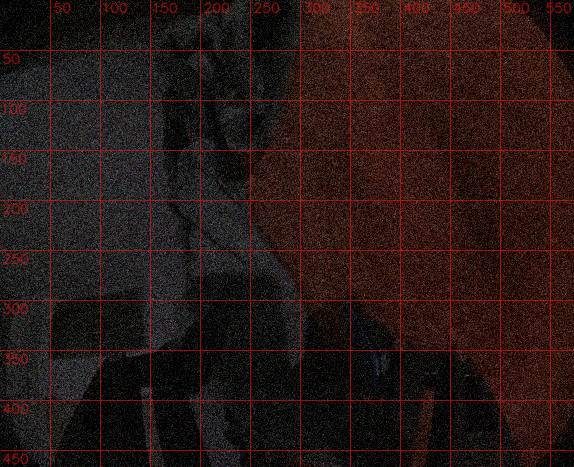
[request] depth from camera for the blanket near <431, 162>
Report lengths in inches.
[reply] 2.8in
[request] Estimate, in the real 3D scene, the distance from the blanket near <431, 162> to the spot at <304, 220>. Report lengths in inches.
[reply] 3.6in
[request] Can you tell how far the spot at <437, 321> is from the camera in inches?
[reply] 3.1in
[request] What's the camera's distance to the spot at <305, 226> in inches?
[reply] 5.9in
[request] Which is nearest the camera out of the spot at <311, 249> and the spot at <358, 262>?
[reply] the spot at <358, 262>
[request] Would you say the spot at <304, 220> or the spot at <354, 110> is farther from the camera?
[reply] the spot at <304, 220>
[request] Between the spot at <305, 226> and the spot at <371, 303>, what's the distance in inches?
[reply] 2.7in
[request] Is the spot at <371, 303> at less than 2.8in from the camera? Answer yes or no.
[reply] no
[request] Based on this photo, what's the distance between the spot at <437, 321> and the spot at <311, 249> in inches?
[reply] 3.6in
